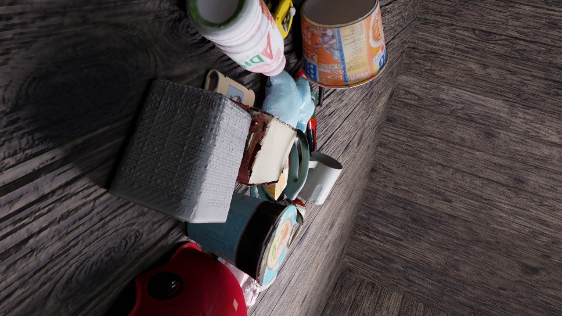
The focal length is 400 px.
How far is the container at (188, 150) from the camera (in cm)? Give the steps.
Opposite edges: (212, 91), (165, 214)
True size parallel to the image plane ≈ 12.6 cm
Apparent size = √((212 − 165)² + (214 − 91)²) = 132 px
Depth = focal length × true size ÷ apparent size = 400 × 12.6 ÷ 132 = 38.2 cm
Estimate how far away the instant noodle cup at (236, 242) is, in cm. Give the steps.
Opposite edges: (188, 222), (272, 278)
True size parallel to the image plane ≈ 13.5 cm
Apparent size = √((272 − 188)² + (278 − 222)²) = 101 px
Depth = focal length × true size ÷ apparent size = 400 × 13.5 ÷ 101 = 53.5 cm
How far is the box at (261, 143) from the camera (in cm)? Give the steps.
Opposite edges: (248, 106), (248, 186)
True size parallel to the image plane ≈ 10.0 cm
Apparent size = 186 − 106 = 80 px
Depth = focal length × true size ÷ apparent size = 400 × 10.0 ÷ 80 = 50.0 cm
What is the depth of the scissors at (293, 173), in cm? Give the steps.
Opposite edges: (299, 129), (256, 197)
True size parallel to the image plane ≈ 12.4 cm
Apparent size = √((299 − 256)² + (197 − 129)²) = 80 px
Depth = focal length × true size ÷ apparent size = 400 × 12.4 ÷ 80 = 62.0 cm
